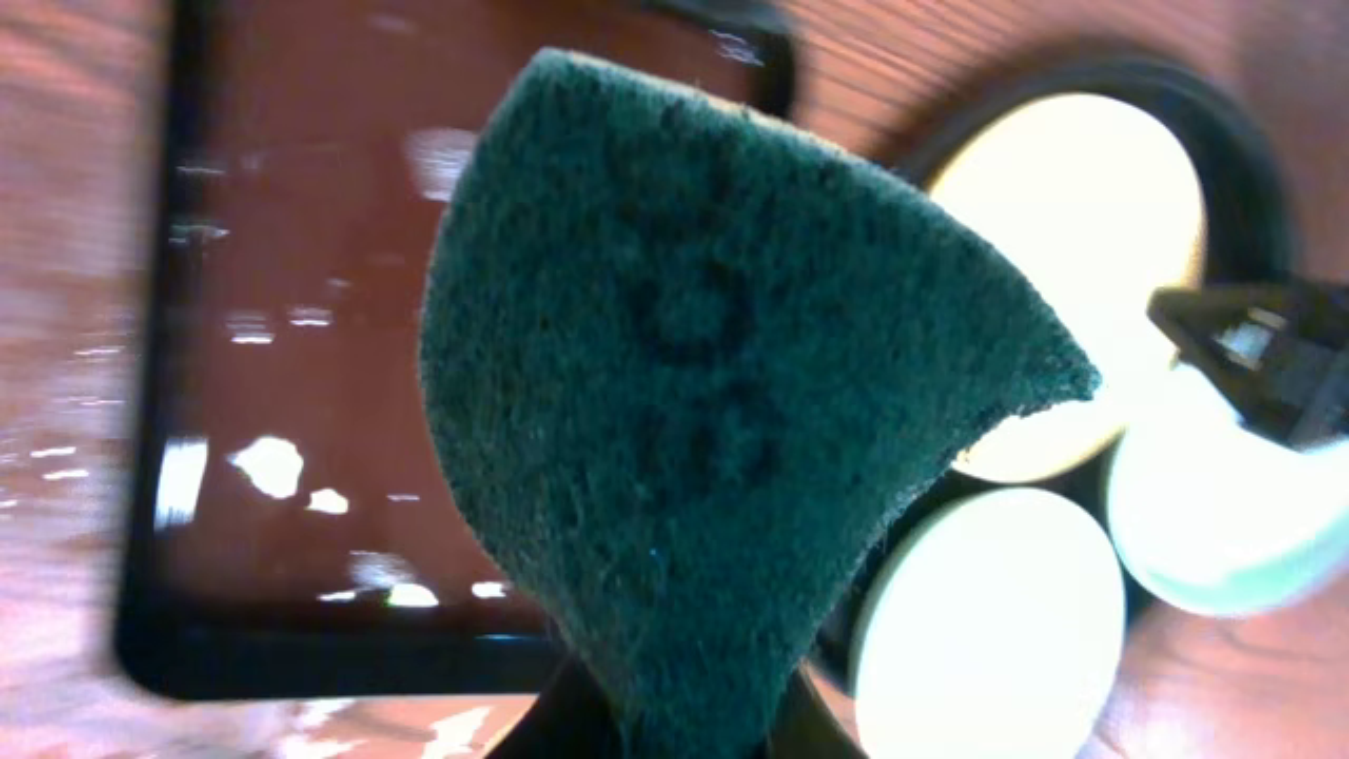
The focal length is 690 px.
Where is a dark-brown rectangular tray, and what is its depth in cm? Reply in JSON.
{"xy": [298, 317], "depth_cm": 23.9}
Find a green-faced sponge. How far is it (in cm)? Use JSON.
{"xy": [717, 401], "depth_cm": 6.3}
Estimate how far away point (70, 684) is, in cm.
25.2
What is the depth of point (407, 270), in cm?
24.7
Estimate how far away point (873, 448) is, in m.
0.07
